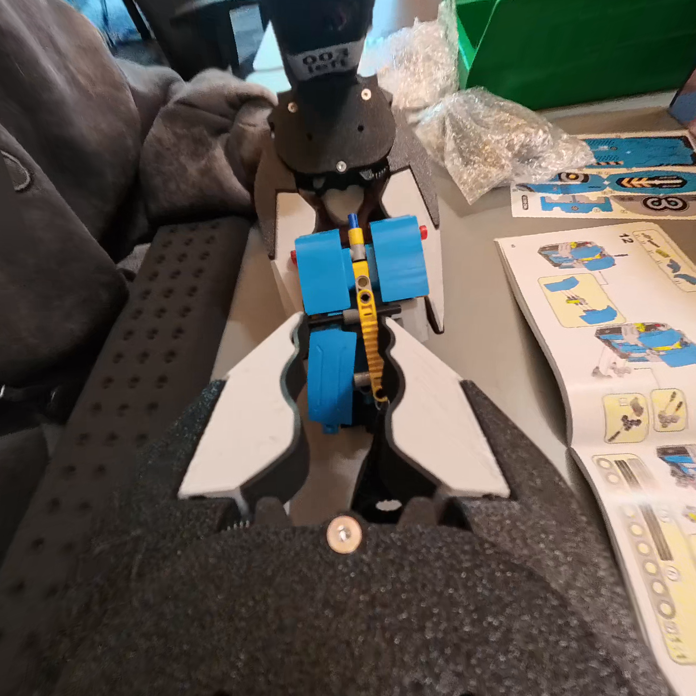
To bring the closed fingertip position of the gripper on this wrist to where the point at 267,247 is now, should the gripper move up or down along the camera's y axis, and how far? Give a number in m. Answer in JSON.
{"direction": "up", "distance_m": 0.047}

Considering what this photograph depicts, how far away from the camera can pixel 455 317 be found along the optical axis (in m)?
0.237

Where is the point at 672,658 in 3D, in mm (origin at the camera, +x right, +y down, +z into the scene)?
(150, 143, 134)

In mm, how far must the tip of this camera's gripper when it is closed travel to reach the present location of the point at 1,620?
257

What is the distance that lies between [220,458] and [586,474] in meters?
0.202

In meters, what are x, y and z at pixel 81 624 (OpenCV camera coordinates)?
(-0.041, 0.042, 0.045)

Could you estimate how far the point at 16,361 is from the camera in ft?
0.672

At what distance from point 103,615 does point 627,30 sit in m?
0.523

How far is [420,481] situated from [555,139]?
0.351m

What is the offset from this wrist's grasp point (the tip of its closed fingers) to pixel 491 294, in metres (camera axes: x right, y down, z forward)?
(0.120, -0.029, 0.090)

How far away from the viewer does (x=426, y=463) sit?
6.8cm

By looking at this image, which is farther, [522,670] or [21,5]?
[21,5]

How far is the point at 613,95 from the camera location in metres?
0.335

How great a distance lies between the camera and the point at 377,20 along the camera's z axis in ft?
1.763

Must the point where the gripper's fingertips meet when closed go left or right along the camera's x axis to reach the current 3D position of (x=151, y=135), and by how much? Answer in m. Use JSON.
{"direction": "left", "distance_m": 0.179}

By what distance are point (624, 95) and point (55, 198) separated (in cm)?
57.6

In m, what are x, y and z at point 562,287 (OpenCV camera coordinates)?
(0.167, -0.047, 0.227)

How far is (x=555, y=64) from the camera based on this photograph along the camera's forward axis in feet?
1.006

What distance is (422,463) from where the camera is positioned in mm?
67

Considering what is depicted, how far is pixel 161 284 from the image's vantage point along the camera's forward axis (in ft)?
0.885

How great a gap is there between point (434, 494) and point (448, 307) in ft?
0.660

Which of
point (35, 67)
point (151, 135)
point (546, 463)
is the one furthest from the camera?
point (151, 135)

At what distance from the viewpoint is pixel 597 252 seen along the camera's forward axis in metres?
0.241

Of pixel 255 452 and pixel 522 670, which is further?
pixel 255 452

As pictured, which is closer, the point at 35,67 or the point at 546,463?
the point at 546,463

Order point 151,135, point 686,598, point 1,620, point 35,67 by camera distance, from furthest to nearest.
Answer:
point 151,135
point 35,67
point 1,620
point 686,598

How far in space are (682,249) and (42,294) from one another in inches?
19.44
